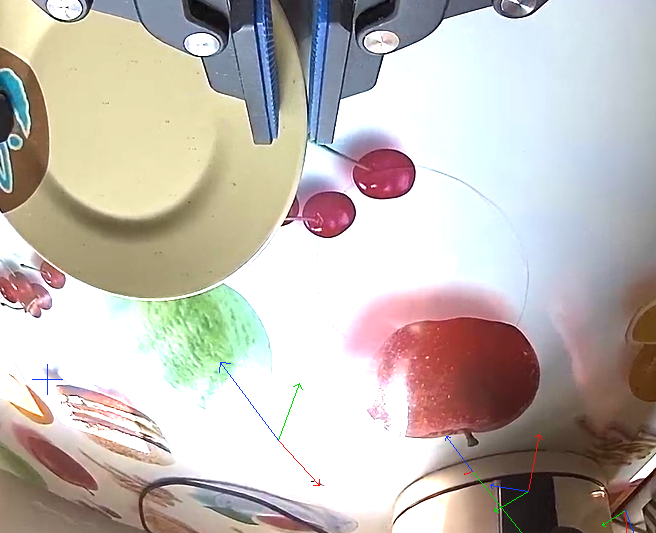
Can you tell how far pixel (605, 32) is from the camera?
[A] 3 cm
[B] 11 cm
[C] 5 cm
B
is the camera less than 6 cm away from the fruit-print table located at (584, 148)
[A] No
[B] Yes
A
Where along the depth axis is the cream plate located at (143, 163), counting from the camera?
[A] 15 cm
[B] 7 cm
A
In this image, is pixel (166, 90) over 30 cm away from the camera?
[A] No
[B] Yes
A
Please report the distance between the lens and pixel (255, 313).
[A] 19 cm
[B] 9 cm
A
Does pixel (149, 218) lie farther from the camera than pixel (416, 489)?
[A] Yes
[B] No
B
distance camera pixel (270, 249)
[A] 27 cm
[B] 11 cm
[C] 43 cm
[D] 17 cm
D
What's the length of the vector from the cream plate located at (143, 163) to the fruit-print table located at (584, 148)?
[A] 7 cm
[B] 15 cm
B
